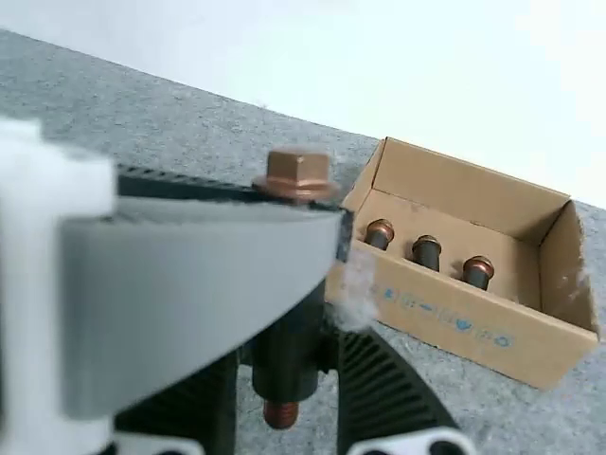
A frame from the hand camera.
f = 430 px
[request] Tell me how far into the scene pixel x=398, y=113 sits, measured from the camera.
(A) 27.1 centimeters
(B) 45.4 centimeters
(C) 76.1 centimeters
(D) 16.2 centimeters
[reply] (B) 45.4 centimeters
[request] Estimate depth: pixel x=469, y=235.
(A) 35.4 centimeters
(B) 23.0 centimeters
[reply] (A) 35.4 centimeters
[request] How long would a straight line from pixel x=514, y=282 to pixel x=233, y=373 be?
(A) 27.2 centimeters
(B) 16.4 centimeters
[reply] (A) 27.2 centimeters
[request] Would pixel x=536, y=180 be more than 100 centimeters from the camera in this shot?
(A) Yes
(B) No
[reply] (B) No
